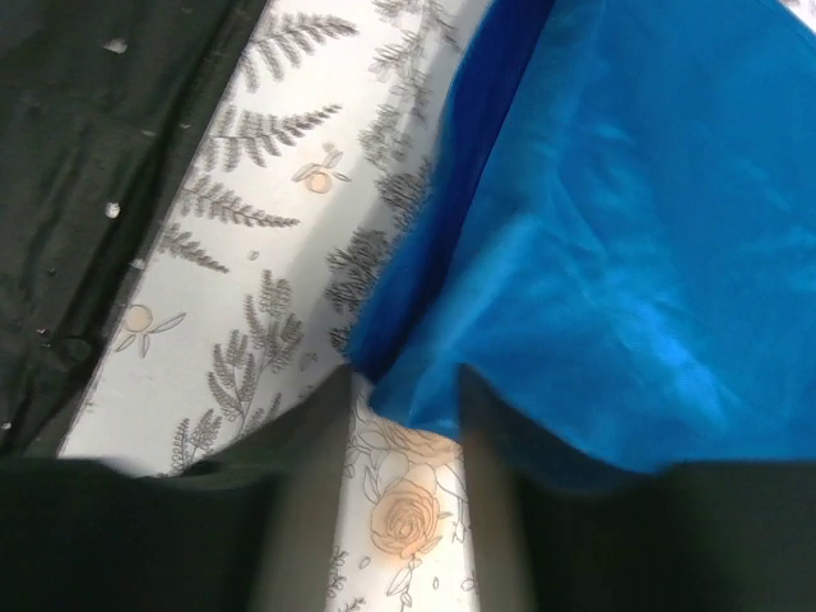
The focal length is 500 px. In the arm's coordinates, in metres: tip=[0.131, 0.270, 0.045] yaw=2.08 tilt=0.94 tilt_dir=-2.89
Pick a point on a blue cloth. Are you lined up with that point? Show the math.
Blue cloth: pixel (627, 292)
Going straight down, the gripper lands at: (383, 369)
Error right in the picture ≈ 0.104 m
Error up in the picture ≈ 0.029 m
Picture right, in the arm's axes = (cos(yaw), sin(yaw)) = (cos(2.08), sin(2.08)) = (-0.487, 0.873)
Picture up, in the arm's axes = (-sin(yaw), cos(yaw)) = (-0.873, -0.487)
Move = error right · picture right + error up · picture up = 0.104 · (-0.487, 0.873) + 0.029 · (-0.873, -0.487) = (-0.076, 0.077) m
New position = tip + move = (0.131, 0.270) + (-0.076, 0.077) = (0.055, 0.347) m
Distance to move = √((-0.076)² + 0.077²) = 0.108 m
Lined up (within 0.02 m)? 0.108 ≥ 0.02, so no
